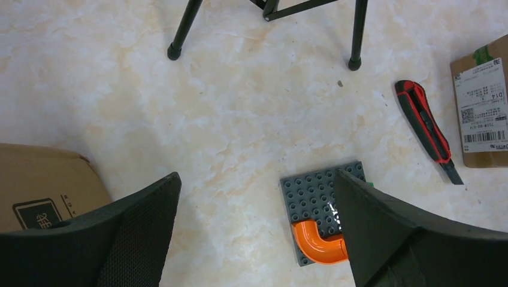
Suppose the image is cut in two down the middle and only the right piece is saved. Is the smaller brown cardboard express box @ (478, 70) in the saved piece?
Yes.

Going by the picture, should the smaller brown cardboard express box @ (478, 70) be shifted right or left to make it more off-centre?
Right.

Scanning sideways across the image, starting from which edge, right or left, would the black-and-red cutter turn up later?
Left.

